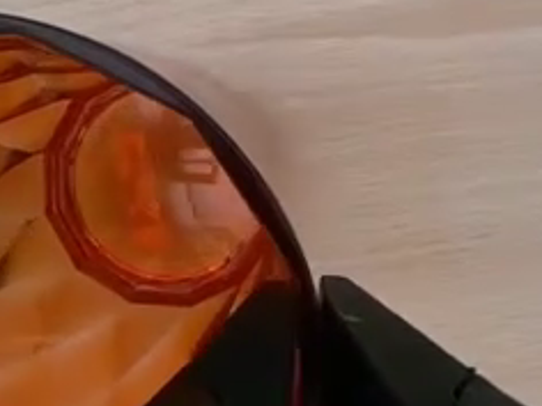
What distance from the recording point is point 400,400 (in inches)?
2.72

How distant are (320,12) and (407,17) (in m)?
0.026

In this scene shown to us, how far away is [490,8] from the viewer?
215 millimetres

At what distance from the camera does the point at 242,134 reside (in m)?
0.227

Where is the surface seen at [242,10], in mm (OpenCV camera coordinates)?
(-9, -59, 224)

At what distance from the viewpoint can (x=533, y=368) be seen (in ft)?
0.724

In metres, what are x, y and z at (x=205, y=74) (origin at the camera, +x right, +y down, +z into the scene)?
(-0.020, -0.040, 0.227)

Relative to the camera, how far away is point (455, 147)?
219 mm

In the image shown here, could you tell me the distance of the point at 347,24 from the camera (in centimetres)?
22.1

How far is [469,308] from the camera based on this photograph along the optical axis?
0.222 metres

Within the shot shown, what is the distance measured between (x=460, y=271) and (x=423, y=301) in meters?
0.014

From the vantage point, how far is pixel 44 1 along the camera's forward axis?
232mm

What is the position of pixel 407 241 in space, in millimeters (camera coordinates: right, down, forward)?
(40, 11, 223)

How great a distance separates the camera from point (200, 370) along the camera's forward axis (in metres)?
0.075

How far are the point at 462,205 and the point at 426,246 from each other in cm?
1.6
